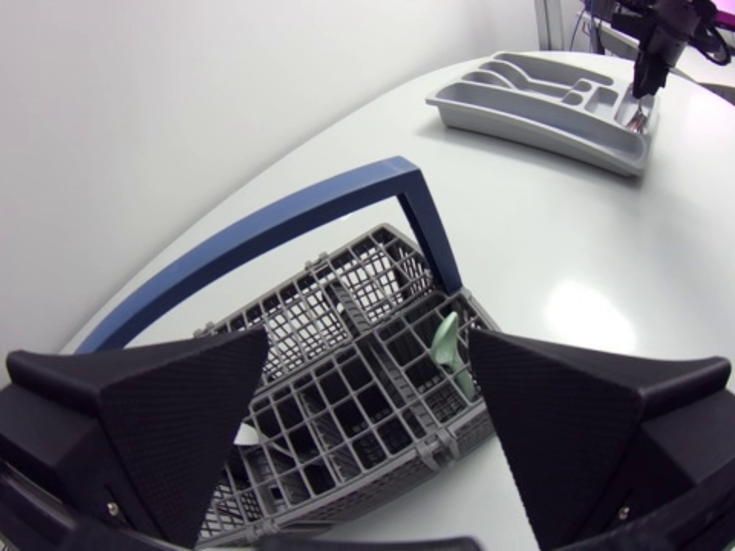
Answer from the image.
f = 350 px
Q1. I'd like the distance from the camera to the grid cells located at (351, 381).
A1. ~0.182 m.

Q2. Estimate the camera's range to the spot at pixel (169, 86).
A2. ~0.444 m.

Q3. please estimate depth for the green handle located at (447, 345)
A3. ~0.161 m.

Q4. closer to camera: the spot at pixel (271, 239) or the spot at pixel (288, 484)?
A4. The spot at pixel (271, 239).

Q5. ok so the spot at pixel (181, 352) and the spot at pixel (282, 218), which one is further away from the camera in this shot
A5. The spot at pixel (282, 218).

